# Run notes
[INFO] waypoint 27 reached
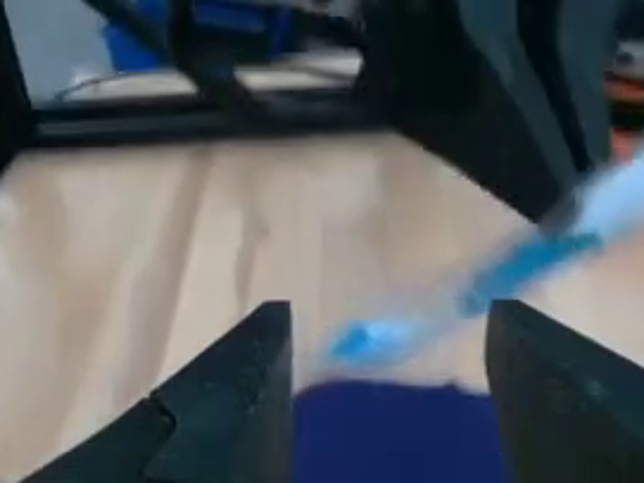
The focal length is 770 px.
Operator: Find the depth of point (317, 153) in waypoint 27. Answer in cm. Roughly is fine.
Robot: About 66 cm.
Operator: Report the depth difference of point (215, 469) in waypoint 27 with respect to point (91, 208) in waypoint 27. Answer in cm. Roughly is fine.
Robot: About -55 cm.
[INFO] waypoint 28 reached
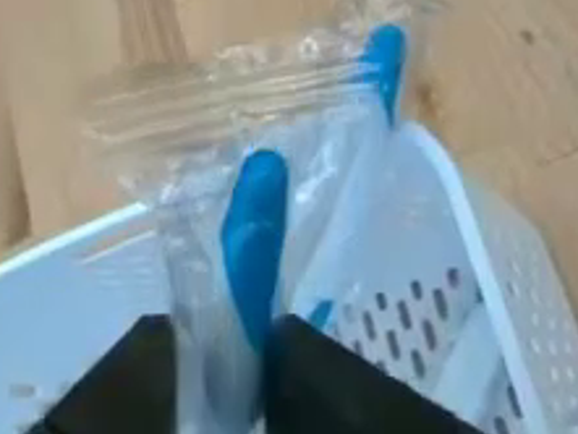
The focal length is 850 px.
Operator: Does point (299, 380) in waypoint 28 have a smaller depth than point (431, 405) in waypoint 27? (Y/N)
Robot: Y.
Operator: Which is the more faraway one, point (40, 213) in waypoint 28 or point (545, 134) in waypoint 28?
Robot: Point (40, 213) in waypoint 28.
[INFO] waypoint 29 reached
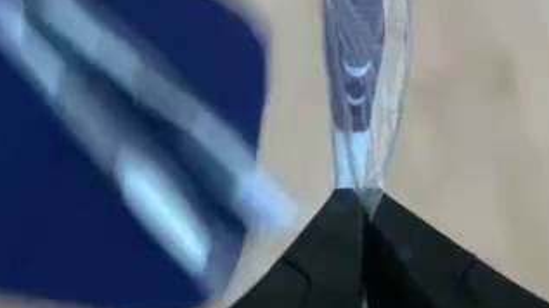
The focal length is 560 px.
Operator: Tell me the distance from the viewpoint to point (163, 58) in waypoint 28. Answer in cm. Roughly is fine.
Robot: About 31 cm.
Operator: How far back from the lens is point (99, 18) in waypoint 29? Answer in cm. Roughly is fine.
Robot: About 29 cm.
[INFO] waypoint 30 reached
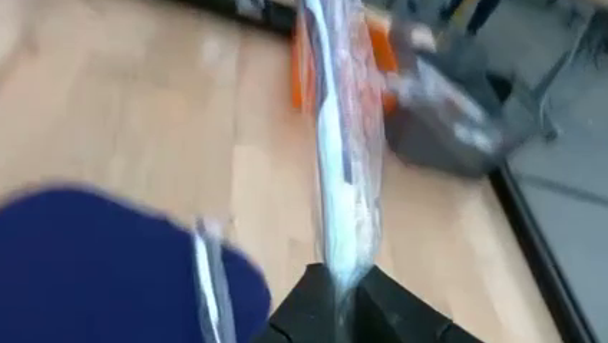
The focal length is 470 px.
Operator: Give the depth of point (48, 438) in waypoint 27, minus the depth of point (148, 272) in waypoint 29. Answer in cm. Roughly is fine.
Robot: 17 cm.
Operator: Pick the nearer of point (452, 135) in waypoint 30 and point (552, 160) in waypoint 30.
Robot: Point (452, 135) in waypoint 30.
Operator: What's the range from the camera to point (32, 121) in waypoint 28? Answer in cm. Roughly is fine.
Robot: About 34 cm.
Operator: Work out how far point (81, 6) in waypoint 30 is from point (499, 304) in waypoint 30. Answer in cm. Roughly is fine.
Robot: About 50 cm.
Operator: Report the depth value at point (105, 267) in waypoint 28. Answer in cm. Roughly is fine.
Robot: About 22 cm.
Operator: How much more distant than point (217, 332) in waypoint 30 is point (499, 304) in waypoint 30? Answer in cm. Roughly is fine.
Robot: About 12 cm.
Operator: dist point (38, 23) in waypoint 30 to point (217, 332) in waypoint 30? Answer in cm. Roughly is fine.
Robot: About 34 cm.
